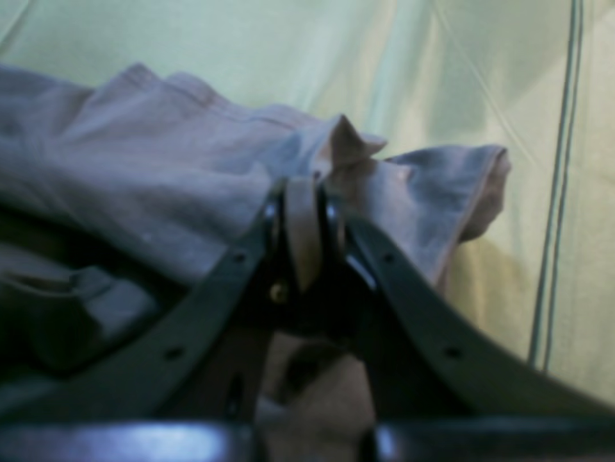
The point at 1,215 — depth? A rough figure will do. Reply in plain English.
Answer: Looks like 17 cm.
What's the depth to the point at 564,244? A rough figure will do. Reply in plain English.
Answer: It's roughly 21 cm from the lens.
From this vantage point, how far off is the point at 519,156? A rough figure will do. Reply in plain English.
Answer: Maybe 23 cm.
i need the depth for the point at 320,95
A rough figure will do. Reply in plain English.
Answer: I'd say 23 cm.
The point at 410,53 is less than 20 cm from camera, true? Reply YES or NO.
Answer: NO
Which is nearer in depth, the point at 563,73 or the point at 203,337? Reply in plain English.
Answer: It's the point at 203,337.
